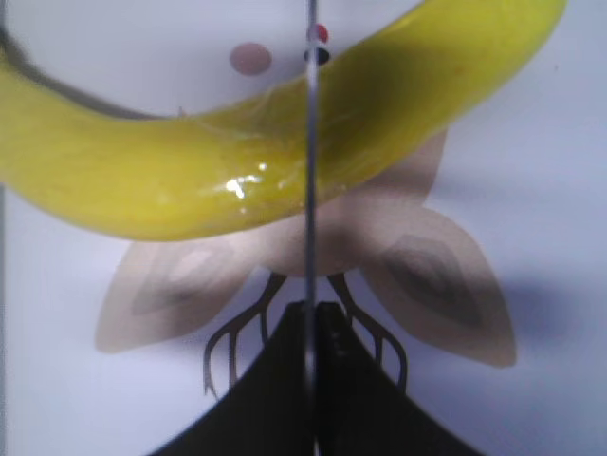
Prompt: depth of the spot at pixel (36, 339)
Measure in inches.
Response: I'd say 6.2 in.

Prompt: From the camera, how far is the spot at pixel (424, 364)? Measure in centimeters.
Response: Maybe 15.9 cm.

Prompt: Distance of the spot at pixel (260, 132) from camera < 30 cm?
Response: yes

